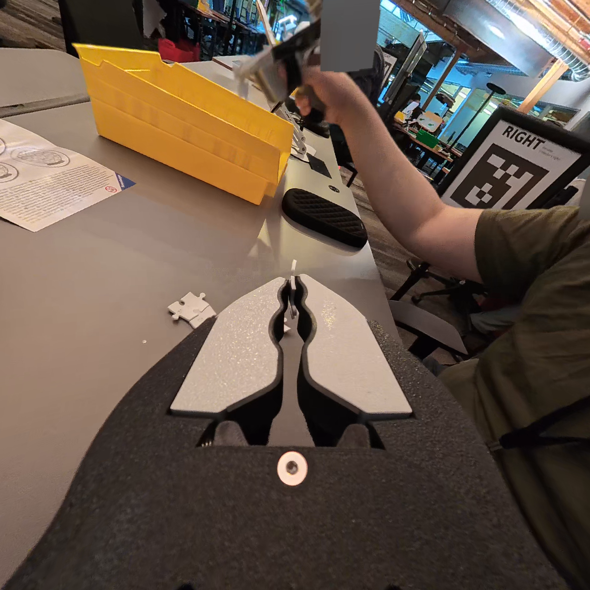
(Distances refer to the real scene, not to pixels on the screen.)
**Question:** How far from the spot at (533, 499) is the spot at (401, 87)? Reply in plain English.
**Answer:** The straight-line distance between the spot at (401, 87) and the spot at (533, 499) is 1.90 m.

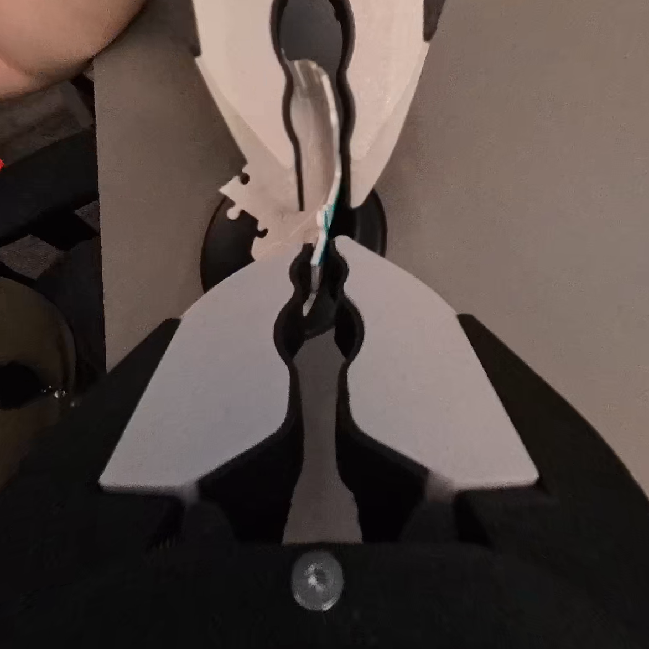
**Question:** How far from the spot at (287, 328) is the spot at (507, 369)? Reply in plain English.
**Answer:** The straight-line distance between the spot at (507, 369) and the spot at (287, 328) is 0.05 m.

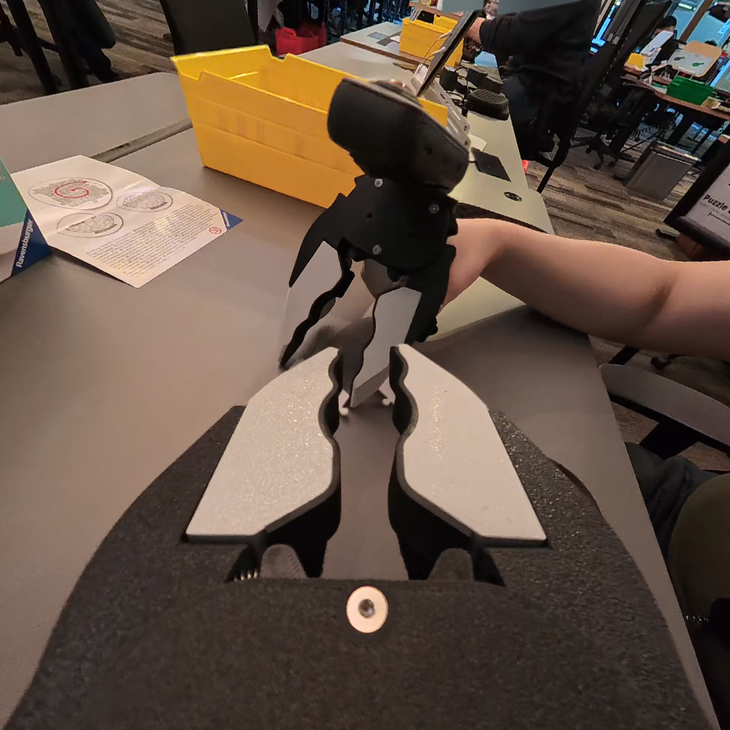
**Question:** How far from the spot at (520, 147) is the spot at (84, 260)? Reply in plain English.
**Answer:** The straight-line distance between the spot at (84, 260) and the spot at (520, 147) is 2.12 m.

